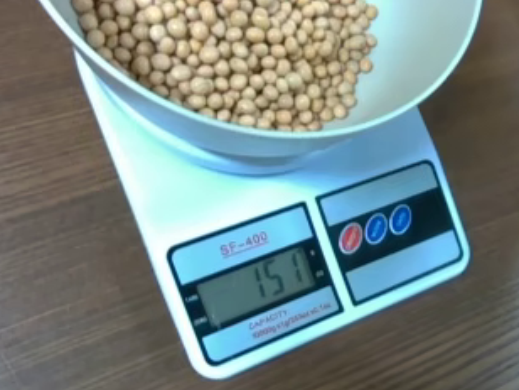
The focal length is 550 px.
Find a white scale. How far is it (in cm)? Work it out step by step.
Location: (292, 250)
Opposite edges: (139, 223), (418, 117)
Apparent size = √((418 - 139)² + (223 - 117)²) = 298 px
Actual size ≈ 14.8 cm
Depth = focal length × actual size / apparent size = 550 × 14.8 / 298 = 27.3 cm
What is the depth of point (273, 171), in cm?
24.8
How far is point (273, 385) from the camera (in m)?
0.261
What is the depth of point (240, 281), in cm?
24.7
